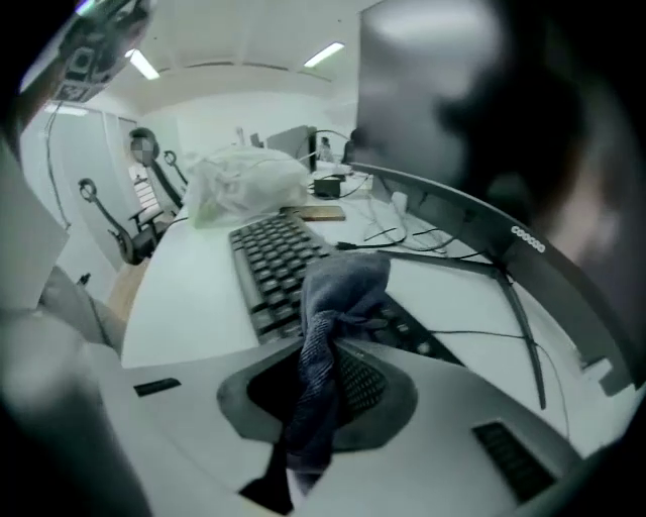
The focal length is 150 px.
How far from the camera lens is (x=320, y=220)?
0.323 meters

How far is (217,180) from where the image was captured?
10.73 inches

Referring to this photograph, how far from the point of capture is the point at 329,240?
26.4 cm

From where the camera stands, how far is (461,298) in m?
0.159

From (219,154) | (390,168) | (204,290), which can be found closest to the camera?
(204,290)

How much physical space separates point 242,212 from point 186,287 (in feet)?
0.653

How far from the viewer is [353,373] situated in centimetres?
7.3

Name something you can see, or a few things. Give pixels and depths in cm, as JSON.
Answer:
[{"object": "keyboard", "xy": [264, 260], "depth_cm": 19.1}]

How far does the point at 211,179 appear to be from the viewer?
0.270m

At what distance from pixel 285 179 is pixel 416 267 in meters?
0.315

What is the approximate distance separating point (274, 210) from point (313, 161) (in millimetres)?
463

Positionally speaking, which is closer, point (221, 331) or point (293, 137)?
point (221, 331)

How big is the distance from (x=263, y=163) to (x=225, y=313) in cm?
30.7

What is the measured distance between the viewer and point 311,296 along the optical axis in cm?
11.0

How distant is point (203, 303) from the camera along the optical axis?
0.152 metres

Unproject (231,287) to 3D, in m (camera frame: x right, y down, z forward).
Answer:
(-0.115, 0.035, 0.173)

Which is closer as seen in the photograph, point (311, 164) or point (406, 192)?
point (406, 192)

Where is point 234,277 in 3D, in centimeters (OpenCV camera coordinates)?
(-11.9, 2.4, 18.7)
